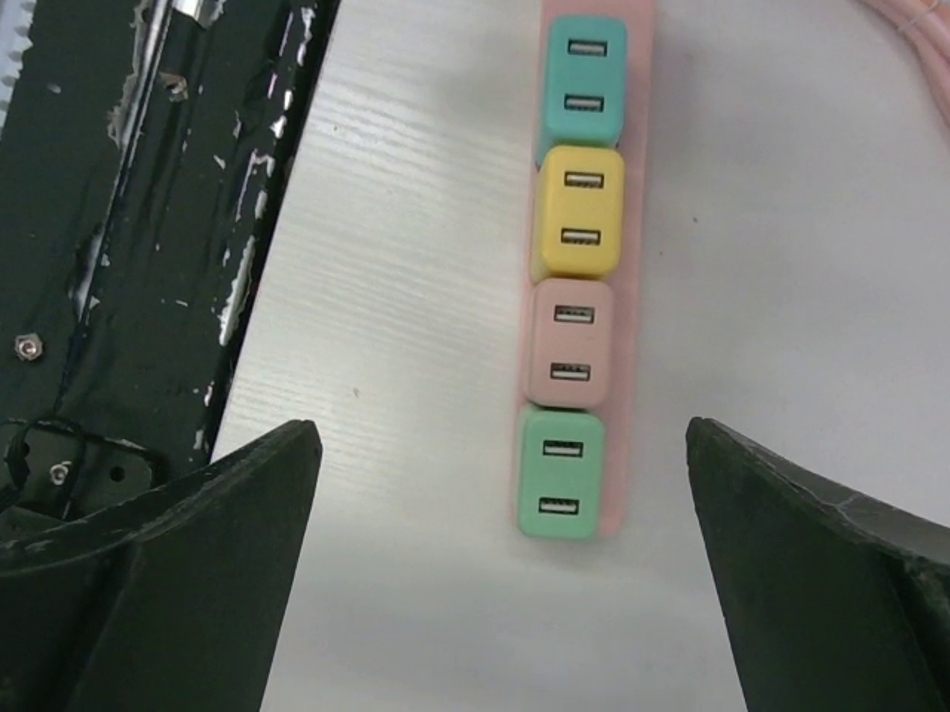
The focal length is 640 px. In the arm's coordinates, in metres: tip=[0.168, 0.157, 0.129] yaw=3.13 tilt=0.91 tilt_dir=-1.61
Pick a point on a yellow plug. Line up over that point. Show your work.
Yellow plug: pixel (576, 251)
Spot straight below the gripper: (491, 405)
Error right in the image ≈ 0.025 m
Error up in the image ≈ 0.051 m
Image right, in the arm's axes = (cos(yaw), sin(yaw)) = (cos(3.13), sin(3.13)) = (-1.000, 0.012)
Image up, in the arm's axes = (-sin(yaw), cos(yaw)) = (-0.012, -1.000)
Move = error right × image right + error up × image up = 0.025 × (-1.000, 0.012) + 0.051 × (-0.012, -1.000) = (-0.026, -0.051) m
Target = tip + move = (0.168, 0.157) + (-0.026, -0.051) = (0.142, 0.106) m
Distance to move = √((-0.026)² + (-0.051)²) = 0.057 m
Lined up before moving (within 0.02 m)? 0.057 ≥ 0.02, so no
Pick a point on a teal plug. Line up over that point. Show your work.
Teal plug: pixel (563, 433)
Spot straight below the gripper: (491, 405)
Error right in the image ≈ 0.021 m
Error up in the image ≈ -0.006 m
Image right, in the arm's axes = (cos(yaw), sin(yaw)) = (cos(3.13), sin(3.13)) = (-1.000, 0.012)
Image up, in the arm's axes = (-sin(yaw), cos(yaw)) = (-0.012, -1.000)
Move = error right × image right + error up × image up = 0.021 × (-1.000, 0.012) + (-0.006) × (-0.012, -1.000) = (-0.021, 0.006) m
Target = tip + move = (0.168, 0.157) + (-0.021, 0.006) = (0.147, 0.163) m
Distance to move = √((-0.021)² + 0.006²) = 0.022 m
Lined up before moving (within 0.02 m)? 0.022 ≥ 0.02, so no
